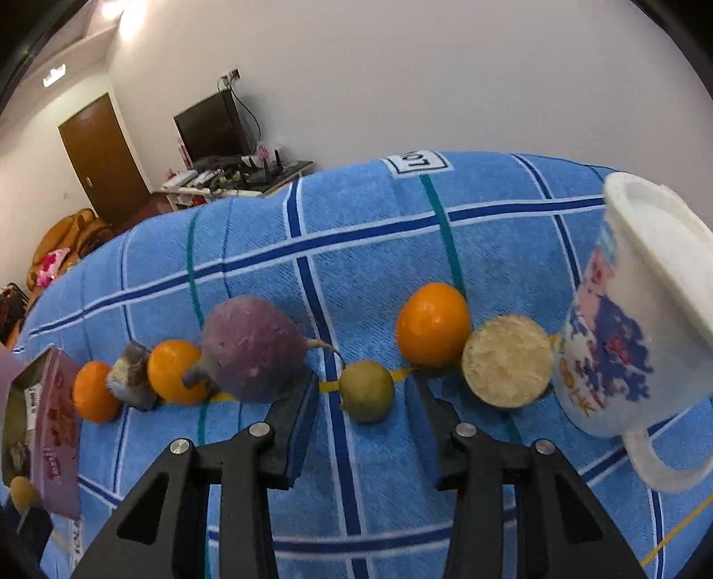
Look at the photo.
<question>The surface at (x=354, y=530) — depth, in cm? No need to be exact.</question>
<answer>8 cm</answer>
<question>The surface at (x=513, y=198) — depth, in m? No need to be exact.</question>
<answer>0.13 m</answer>
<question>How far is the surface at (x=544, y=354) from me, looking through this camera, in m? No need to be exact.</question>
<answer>0.08 m</answer>
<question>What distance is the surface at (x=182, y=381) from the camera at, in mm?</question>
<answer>110 mm</answer>
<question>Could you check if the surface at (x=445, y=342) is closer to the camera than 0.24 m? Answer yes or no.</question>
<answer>Yes</answer>
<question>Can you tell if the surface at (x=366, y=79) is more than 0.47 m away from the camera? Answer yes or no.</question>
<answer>Yes</answer>
